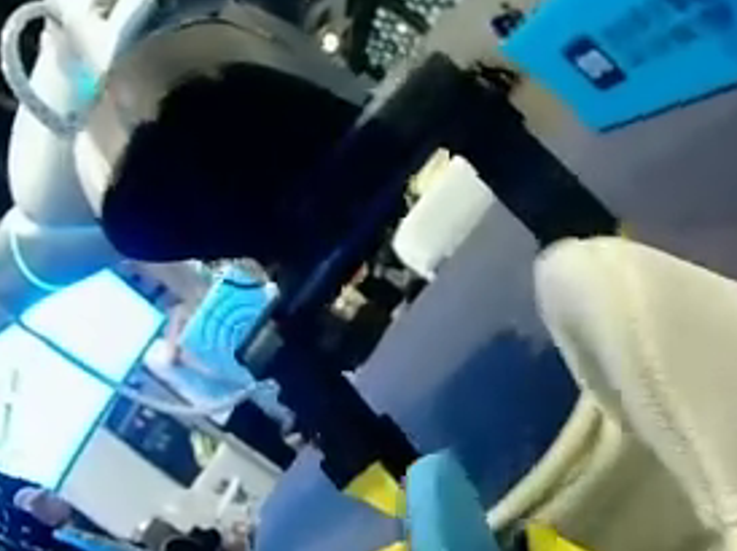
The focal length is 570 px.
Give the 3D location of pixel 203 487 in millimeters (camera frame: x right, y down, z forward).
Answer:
(-1351, 1602, 4087)

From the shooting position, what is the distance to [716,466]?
57mm

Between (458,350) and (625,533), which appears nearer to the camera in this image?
(625,533)

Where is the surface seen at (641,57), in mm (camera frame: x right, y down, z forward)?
(212, -183, 398)

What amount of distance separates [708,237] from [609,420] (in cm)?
21.2

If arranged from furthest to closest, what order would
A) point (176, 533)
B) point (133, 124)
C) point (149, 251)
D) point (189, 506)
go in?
point (189, 506) > point (176, 533) > point (149, 251) > point (133, 124)

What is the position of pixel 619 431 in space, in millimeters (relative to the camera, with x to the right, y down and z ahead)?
(48, 30, 99)

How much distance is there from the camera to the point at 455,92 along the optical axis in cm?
15.6

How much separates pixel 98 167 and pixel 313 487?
21.61 inches

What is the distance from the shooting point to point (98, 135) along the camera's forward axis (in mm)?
134

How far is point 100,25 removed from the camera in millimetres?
197

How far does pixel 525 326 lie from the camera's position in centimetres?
40.0

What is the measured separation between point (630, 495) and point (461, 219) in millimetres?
1513

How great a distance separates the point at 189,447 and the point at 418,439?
4.333 m

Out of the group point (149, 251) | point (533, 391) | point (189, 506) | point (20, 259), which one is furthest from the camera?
point (189, 506)

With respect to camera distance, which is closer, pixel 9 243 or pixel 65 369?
pixel 9 243

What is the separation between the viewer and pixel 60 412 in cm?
158.9

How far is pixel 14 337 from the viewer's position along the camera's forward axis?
1597 mm

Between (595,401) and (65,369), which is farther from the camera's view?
(65,369)

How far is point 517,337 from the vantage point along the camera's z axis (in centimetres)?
40.1

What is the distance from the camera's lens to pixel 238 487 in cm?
404.5

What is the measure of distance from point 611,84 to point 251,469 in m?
4.194

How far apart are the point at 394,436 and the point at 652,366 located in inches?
5.49
